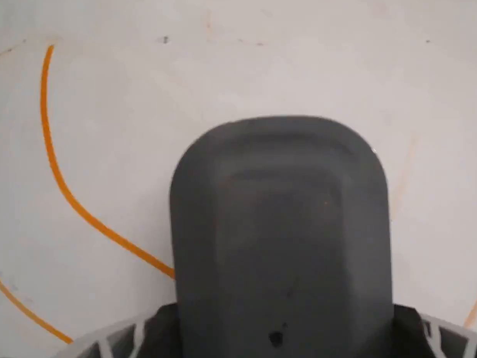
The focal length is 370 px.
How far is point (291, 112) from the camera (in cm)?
11.9
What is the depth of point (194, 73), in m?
0.12
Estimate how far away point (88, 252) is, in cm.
12.1
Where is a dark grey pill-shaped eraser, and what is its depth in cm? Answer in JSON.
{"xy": [277, 201], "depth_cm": 9.1}
